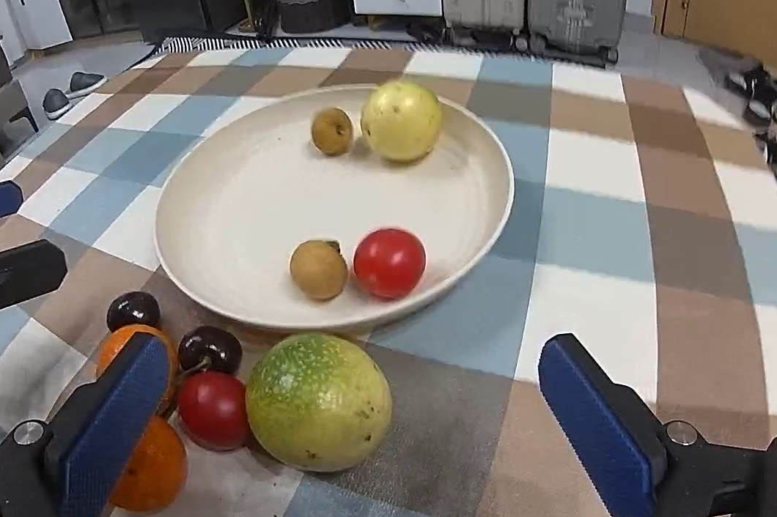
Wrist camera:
**Question:** Should the camera pan left to bring the plate at (253, 191) to the centre of the shot? Return JSON.
**Answer:** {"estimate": "yes"}

**Question:** After exchanging the positions of the red tomato at (388, 261) and the green fruit at (319, 396), would the camera see the green fruit at (319, 396) as the nearer of the two? Return JSON.
**Answer:** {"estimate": "no"}

**Question:** If this photo were printed and then turned round through a full circle, which side would the plate at (253, 191) be on, left or right? Return JSON.
**Answer:** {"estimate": "left"}

**Question:** If a grayscale depth render shows close things white and distant things black, which would be whiter, the red tomato at (388, 261) or the green fruit at (319, 396)? Return JSON.
**Answer:** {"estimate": "the green fruit"}

